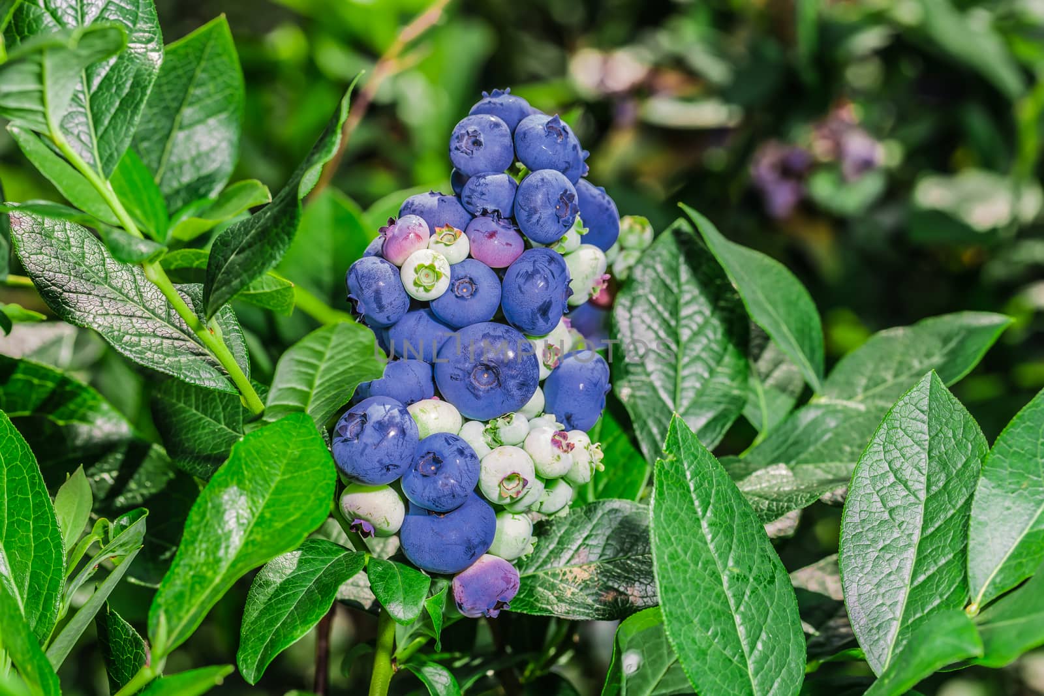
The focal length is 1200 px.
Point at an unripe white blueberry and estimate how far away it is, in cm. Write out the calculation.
Pixel: (373, 509)
Edge pixels: (340, 498), (402, 520)
Size in the image = sqrt((402 - 340)^2 + (520 - 498)^2) = 66 px
Actual size: about 1.0 cm
Depth = focal length * actual size / size in the image = 1200 * 1.0 / 66 = 18.2 cm
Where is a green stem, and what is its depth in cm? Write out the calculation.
Pixel: (164, 281)
Edge pixels: (53, 128), (260, 412)
Size in the image = sqrt((260 - 53)^2 + (412 - 128)^2) = 351 px
Actual size: about 5.8 cm
Depth = focal length * actual size / size in the image = 1200 * 5.8 / 351 = 19.8 cm
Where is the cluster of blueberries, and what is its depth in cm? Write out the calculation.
Pixel: (483, 353)
Edge pixels: (462, 612), (520, 98)
Size in the image = sqrt((520 - 462)^2 + (612 - 98)^2) = 517 px
Actual size: about 8.5 cm
Depth = focal length * actual size / size in the image = 1200 * 8.5 / 517 = 19.7 cm
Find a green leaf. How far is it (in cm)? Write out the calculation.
Pixel: (911, 520)
Edge pixels: (877, 672), (937, 376)
Size in the image = sqrt((937 - 877)^2 + (672 - 376)^2) = 302 px
Actual size: about 5.0 cm
Depth = focal length * actual size / size in the image = 1200 * 5.0 / 302 = 19.9 cm
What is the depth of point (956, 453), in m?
0.200
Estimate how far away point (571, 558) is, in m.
0.213
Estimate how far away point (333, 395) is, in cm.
19.5
